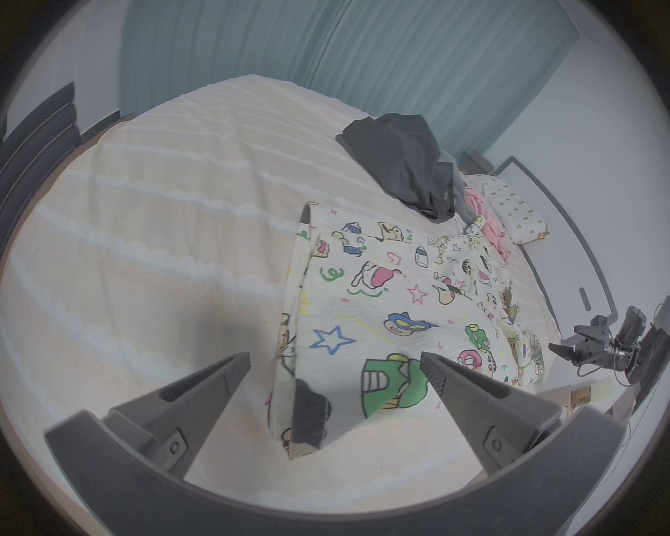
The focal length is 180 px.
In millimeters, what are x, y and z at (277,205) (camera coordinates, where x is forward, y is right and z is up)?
(195, -64, 71)

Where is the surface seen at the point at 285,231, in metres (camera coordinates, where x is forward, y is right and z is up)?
(0.181, -0.050, 0.037)

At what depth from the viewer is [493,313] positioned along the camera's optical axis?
0.831 feet

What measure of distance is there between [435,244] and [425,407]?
0.854 feet

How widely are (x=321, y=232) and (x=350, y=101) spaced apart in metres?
1.424

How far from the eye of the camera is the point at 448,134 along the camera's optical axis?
1.218 m

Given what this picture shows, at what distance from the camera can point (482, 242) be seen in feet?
1.361

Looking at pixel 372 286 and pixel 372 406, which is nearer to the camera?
pixel 372 406

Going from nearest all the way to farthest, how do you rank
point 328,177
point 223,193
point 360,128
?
point 223,193, point 328,177, point 360,128

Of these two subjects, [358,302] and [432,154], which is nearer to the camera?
[358,302]

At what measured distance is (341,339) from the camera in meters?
0.114

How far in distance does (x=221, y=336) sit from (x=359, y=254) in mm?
149

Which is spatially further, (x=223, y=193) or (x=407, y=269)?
(x=407, y=269)

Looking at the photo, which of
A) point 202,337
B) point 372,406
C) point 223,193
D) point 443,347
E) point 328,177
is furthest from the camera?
point 328,177

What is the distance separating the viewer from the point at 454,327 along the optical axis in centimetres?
17.9

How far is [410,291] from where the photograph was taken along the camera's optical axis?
19.2 centimetres

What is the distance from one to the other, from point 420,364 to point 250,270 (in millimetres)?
143

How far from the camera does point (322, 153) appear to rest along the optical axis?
312mm

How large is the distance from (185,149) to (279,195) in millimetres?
170

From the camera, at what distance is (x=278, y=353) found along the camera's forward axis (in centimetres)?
12.0

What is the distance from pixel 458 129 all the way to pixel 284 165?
1861 mm

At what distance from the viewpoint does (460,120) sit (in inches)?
42.69

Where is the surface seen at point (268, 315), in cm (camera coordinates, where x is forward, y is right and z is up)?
(13.2, -5.0, -3.7)
